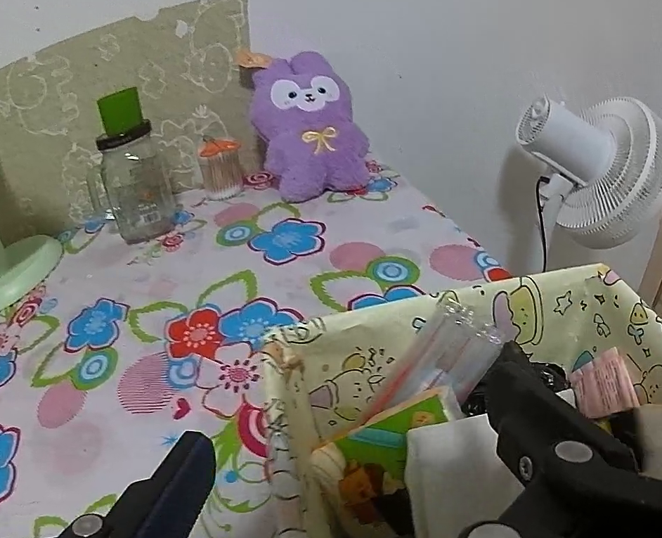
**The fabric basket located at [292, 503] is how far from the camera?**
I'd estimate 12.2 cm.

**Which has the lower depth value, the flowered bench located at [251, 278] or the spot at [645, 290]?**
The flowered bench located at [251, 278] is closest.

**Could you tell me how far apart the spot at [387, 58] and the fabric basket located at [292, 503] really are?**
About 64.5 cm apart.

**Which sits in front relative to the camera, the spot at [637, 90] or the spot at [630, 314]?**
The spot at [630, 314].

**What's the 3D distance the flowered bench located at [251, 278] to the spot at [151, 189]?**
Looks like 18.5 cm.

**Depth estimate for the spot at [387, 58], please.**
About 61.6 cm.

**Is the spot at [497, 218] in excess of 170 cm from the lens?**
Nope.

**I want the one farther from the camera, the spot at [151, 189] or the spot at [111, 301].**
The spot at [151, 189], I'd say.

